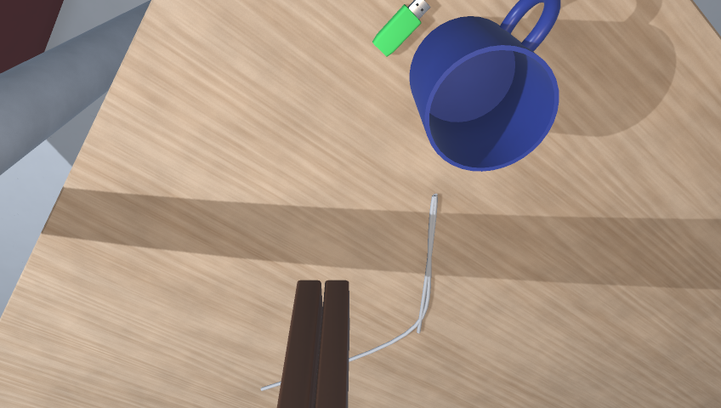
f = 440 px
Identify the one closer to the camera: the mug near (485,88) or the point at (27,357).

The mug near (485,88)

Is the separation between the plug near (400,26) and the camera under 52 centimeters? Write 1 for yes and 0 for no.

1

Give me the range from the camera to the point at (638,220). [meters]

0.459 meters

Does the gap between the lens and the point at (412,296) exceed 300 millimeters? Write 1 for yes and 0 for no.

1

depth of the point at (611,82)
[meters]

0.374 meters

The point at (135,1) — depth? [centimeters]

108.7 centimeters

